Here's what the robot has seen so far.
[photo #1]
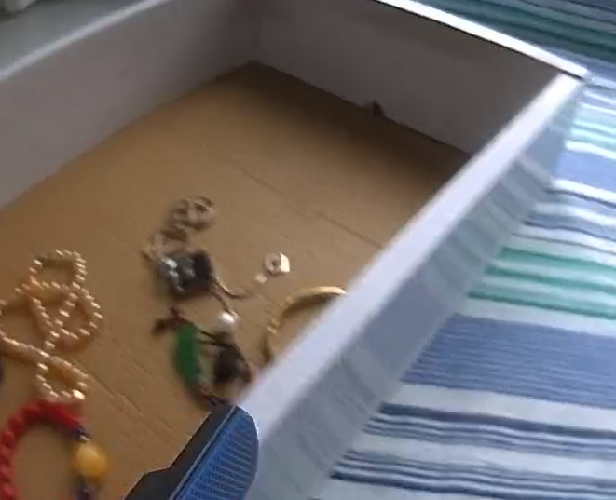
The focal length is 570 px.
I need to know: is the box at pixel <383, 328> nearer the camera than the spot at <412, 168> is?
Yes
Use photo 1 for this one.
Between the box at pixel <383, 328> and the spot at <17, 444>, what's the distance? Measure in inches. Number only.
8.2
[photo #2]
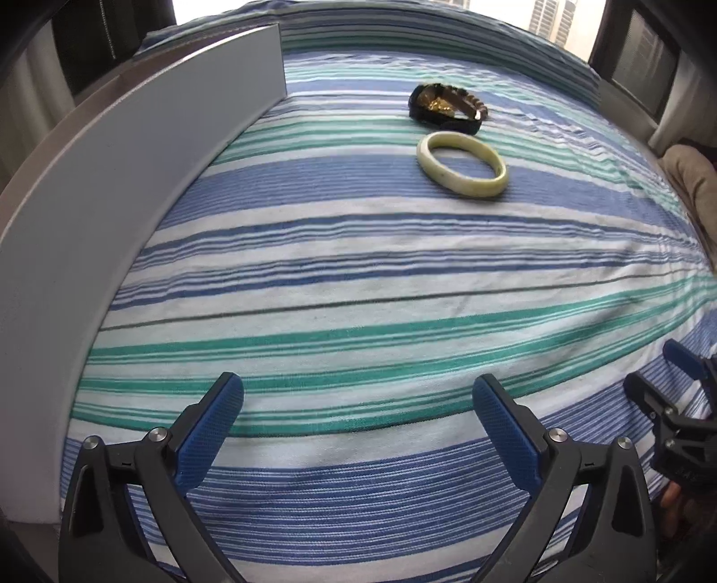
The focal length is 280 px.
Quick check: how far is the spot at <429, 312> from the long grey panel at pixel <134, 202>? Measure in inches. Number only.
7.8
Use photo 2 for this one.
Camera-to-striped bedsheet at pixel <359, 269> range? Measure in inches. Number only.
5.9
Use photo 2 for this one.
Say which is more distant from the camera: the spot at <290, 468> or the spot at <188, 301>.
spot at <188, 301>
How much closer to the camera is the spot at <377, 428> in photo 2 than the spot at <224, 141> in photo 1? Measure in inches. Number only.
13.2
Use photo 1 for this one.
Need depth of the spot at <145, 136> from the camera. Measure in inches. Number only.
17.7
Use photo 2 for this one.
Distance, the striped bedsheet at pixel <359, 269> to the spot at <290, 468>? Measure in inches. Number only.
4.2
